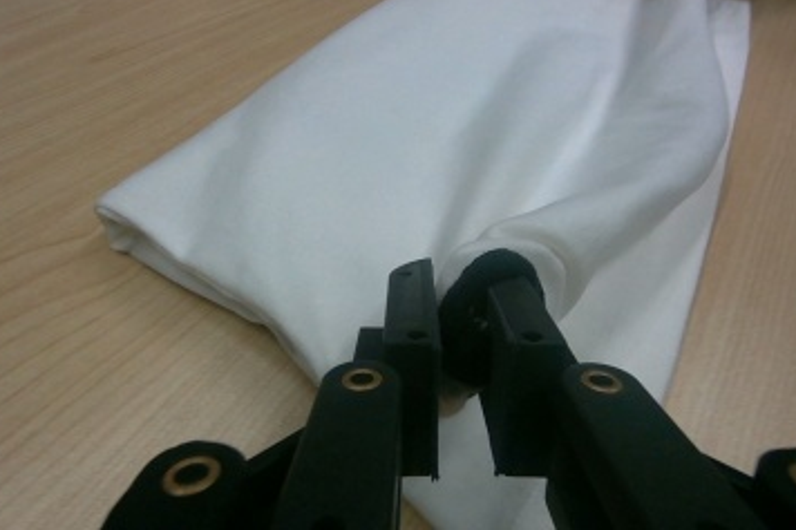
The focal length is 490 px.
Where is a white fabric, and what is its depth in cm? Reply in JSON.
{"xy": [495, 121], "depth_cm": 19.5}
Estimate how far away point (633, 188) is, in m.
0.156
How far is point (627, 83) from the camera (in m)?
0.212
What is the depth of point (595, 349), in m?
0.130
